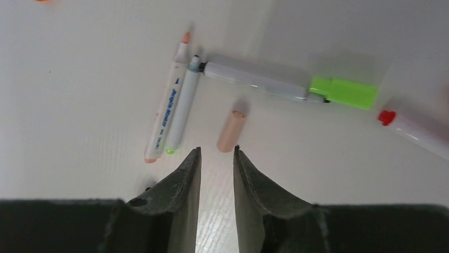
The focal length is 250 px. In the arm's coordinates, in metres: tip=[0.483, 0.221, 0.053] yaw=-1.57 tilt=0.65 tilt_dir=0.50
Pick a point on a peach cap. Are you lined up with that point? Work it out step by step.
Peach cap: at (230, 131)
Where the gripper would land, going straight down: (233, 134)
Error right in the image ≈ -0.001 m
Error up in the image ≈ 0.002 m
Image right, in the arm's axes = (cos(yaw), sin(yaw)) = (cos(-1.57), sin(-1.57)) = (0.001, -1.000)
Image up, in the arm's axes = (-sin(yaw), cos(yaw)) = (1.000, 0.001)
Move = error right · image right + error up · image up = -0.001 · (0.001, -1.000) + 0.002 · (1.000, 0.001) = (0.002, 0.001) m
New position = tip + move = (0.483, 0.221) + (0.002, 0.001) = (0.485, 0.222) m
Distance to move = √(0.002² + 0.001²) = 0.002 m
Lined up (within 0.02 m)? 0.002 < 0.02, so yes
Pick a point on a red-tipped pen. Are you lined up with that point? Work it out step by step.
Red-tipped pen: at (423, 133)
Where the gripper would land, going straight down: (233, 134)
Error right in the image ≈ 0.113 m
Error up in the image ≈ 0.015 m
Image right, in the arm's axes = (cos(yaw), sin(yaw)) = (cos(-1.57), sin(-1.57)) = (0.001, -1.000)
Image up, in the arm's axes = (-sin(yaw), cos(yaw)) = (1.000, 0.001)
Move = error right · image right + error up · image up = 0.113 · (0.001, -1.000) + 0.015 · (1.000, 0.001) = (0.015, -0.113) m
New position = tip + move = (0.483, 0.221) + (0.015, -0.113) = (0.498, 0.108) m
Distance to move = √(0.015² + (-0.113)²) = 0.114 m
Lined up (within 0.02 m)? 0.114 ≥ 0.02, so no
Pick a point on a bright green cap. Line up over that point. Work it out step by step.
Bright green cap: at (346, 93)
Where the gripper would land, going straight down: (233, 134)
Error right in the image ≈ 0.069 m
Error up in the image ≈ 0.035 m
Image right, in the arm's axes = (cos(yaw), sin(yaw)) = (cos(-1.57), sin(-1.57)) = (0.001, -1.000)
Image up, in the arm's axes = (-sin(yaw), cos(yaw)) = (1.000, 0.001)
Move = error right · image right + error up · image up = 0.069 · (0.001, -1.000) + 0.035 · (1.000, 0.001) = (0.035, -0.069) m
New position = tip + move = (0.483, 0.221) + (0.035, -0.069) = (0.518, 0.152) m
Distance to move = √(0.035² + (-0.069)²) = 0.077 m
Lined up before moving (within 0.02 m)? 0.077 ≥ 0.02, so no
